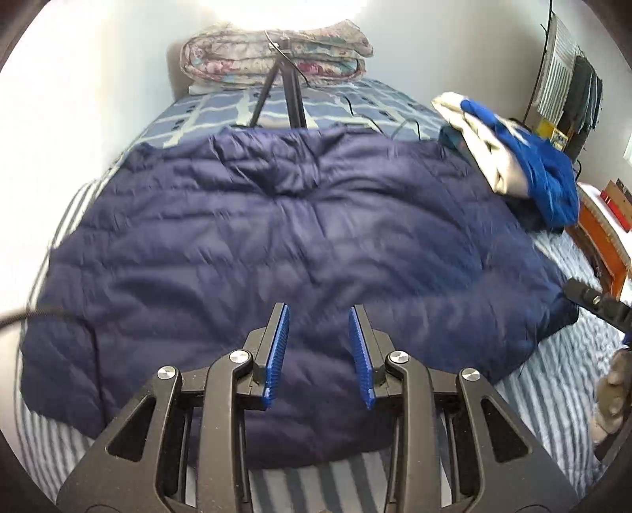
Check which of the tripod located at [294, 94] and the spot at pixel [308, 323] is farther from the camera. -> The tripod located at [294, 94].
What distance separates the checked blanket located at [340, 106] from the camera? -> About 0.639 m.
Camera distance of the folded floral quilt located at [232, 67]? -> About 0.675 m.
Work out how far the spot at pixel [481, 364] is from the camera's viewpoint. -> About 0.137 m.
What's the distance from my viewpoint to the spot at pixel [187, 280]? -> About 0.175 m.
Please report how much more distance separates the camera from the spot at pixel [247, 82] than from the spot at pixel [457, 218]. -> About 0.497 m.
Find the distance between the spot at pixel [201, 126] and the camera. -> About 0.477 m.
